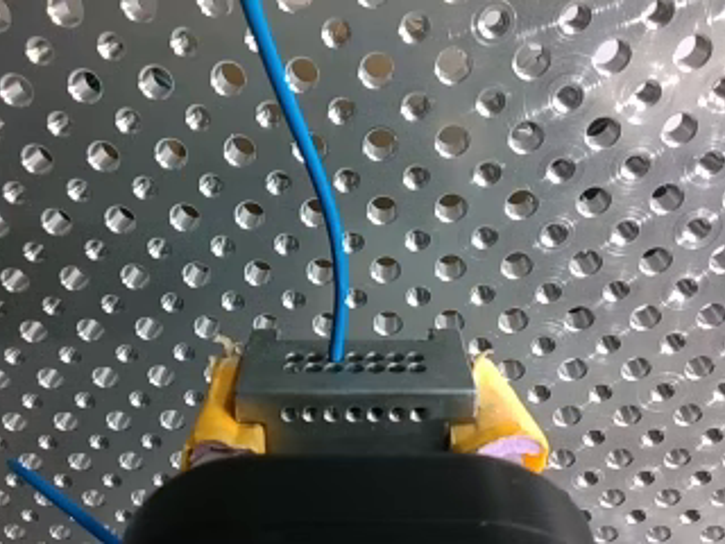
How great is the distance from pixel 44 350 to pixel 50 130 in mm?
81

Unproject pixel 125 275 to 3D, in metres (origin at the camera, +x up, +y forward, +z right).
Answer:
(-0.001, 0.218, -0.076)

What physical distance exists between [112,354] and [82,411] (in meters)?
0.030

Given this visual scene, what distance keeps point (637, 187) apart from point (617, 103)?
2.6cm

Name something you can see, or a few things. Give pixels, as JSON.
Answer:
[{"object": "blue cable", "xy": [322, 182]}]

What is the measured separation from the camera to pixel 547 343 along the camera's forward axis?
228mm

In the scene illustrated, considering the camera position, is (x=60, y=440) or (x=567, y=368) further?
(x=60, y=440)

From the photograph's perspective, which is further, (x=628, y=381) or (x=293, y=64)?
(x=628, y=381)

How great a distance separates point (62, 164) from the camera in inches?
7.85

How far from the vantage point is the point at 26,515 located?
27.7 centimetres

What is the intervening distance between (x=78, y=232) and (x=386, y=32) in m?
0.111

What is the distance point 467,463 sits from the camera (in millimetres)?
86

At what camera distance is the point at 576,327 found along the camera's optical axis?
0.730ft

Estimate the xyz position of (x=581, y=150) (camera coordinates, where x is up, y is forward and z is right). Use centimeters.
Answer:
(3.4, 19.2, 6.0)

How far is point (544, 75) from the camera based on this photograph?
18.3 cm

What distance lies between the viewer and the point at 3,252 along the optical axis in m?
0.215

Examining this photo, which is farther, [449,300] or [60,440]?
[60,440]

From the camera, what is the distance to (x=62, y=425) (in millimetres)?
252
